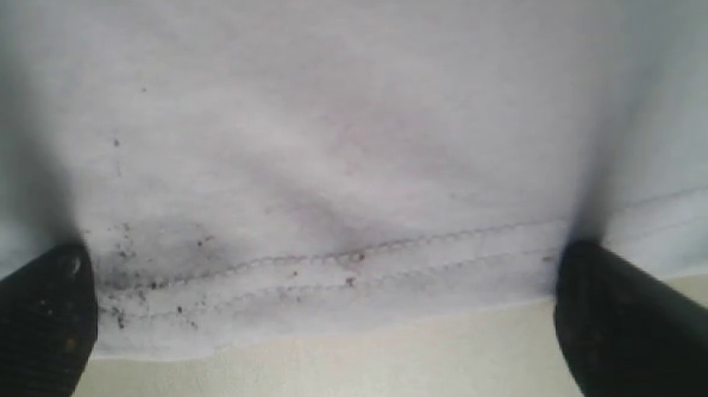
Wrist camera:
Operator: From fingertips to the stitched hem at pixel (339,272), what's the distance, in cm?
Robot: 0.3
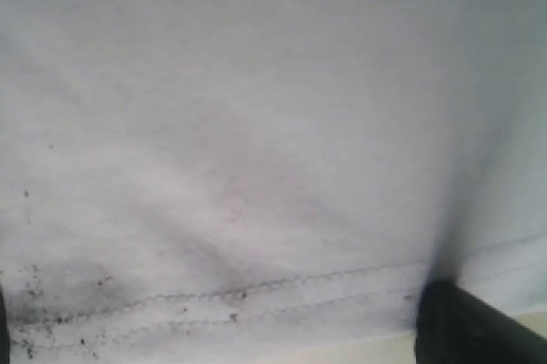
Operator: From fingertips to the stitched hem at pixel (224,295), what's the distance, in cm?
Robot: 0.6
